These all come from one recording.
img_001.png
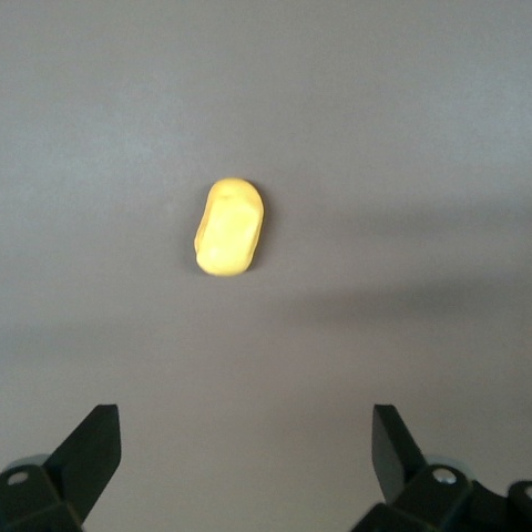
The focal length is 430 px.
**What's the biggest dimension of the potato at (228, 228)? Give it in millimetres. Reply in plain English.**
It's 92 millimetres long.

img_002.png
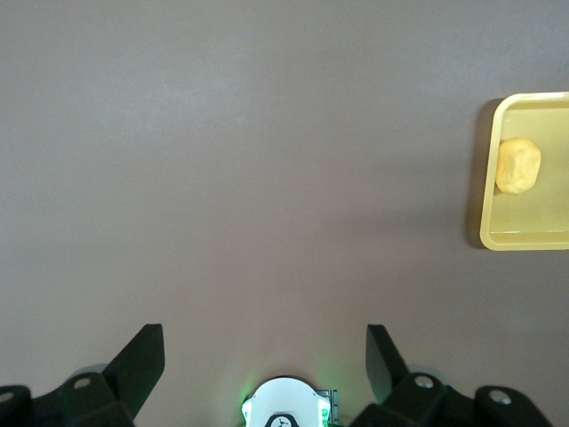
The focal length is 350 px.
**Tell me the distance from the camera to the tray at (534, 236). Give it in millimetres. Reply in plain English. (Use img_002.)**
About 614 millimetres.

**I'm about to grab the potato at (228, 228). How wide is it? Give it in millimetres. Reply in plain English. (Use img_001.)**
Close to 54 millimetres.

